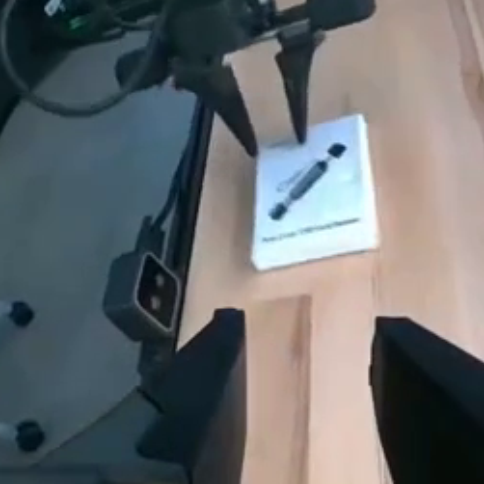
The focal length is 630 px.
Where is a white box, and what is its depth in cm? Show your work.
Pixel: (315, 203)
Edge pixels: (254, 200), (373, 184)
Size in pixels = sqrt((373 - 254)^2 + (200 - 184)^2) = 120 px
True size ≈ 8.5 cm
Distance = focal length * true size / size in pixels = 630 * 8.5 / 120 = 44.6 cm
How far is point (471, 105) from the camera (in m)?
0.452
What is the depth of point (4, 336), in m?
1.743
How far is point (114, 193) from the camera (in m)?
1.956
